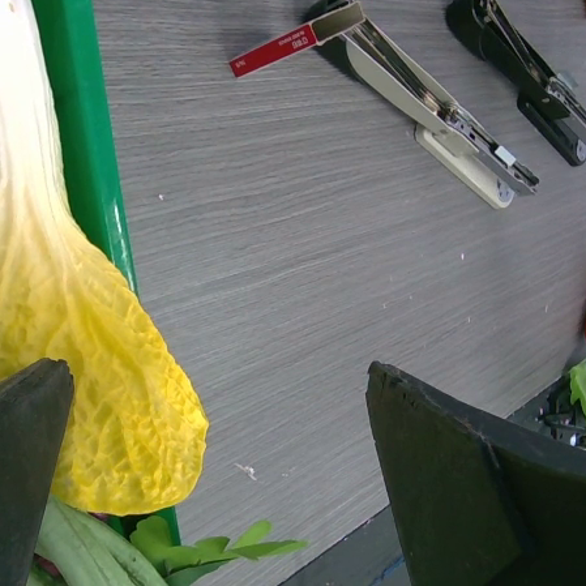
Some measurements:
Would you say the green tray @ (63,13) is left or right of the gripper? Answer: Left
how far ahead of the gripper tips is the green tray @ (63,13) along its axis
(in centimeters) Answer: 12.3 centimeters
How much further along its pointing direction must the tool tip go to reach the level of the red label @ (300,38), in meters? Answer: 0.184 meters
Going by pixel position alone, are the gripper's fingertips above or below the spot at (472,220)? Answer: Below
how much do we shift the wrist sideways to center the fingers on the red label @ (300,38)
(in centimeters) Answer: Right 4.1 centimeters
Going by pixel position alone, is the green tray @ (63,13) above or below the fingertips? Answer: Above
